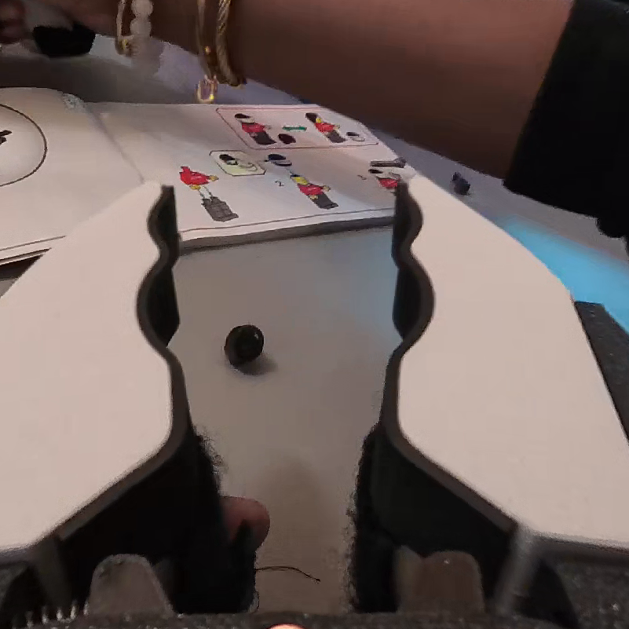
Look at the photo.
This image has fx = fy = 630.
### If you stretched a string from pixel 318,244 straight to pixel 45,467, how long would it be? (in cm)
24.2 cm

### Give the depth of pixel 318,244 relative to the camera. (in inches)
12.0 in

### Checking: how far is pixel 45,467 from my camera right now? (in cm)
7.2 cm

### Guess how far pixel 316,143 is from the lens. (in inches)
15.2 in

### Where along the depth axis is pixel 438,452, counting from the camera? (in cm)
7.4 cm

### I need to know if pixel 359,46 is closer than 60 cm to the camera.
yes

